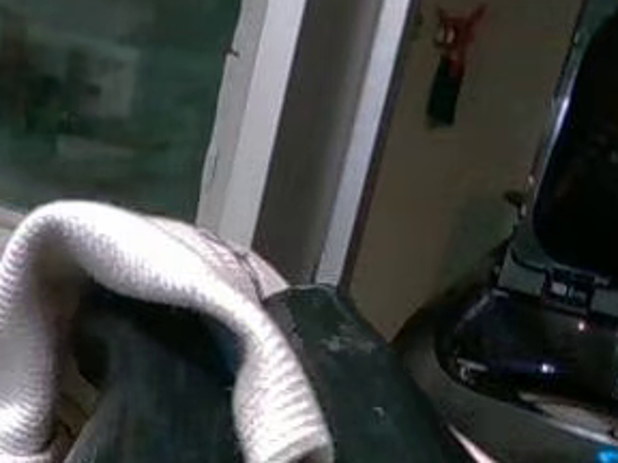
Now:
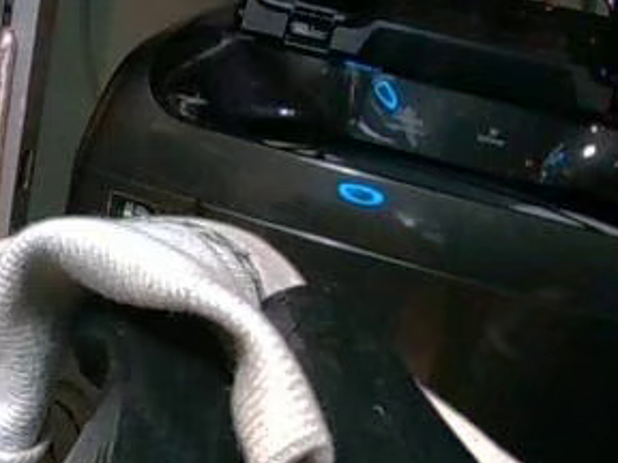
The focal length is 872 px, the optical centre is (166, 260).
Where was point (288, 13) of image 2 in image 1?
[546, 274]
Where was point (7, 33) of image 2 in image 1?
hidden
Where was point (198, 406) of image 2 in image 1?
on the gripper
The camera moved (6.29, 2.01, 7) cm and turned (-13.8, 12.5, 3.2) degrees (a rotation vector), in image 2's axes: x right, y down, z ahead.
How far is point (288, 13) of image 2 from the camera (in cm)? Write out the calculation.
Match in image 1: (546, 274)
Lens distortion: small
With the camera's turn undone = (546, 274) rotated by (13.8, -12.5, -3.2) degrees = (337, 51)
Disparity in x = 337 − 288 = 49 px
Pixels from centre = 337 − 166 = 171 px
Depth = (focal length × move right − pixels from centre × move ahead) / disparity = (872 × 6.29 − 171 × 7) / 49 = (5484.88 − 1197) / 49 = 4287.88 / 49 = 87.5 cm
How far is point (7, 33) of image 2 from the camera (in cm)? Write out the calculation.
Match in image 1: hidden, so can't triangulate
Depth ≈ 48.7 cm
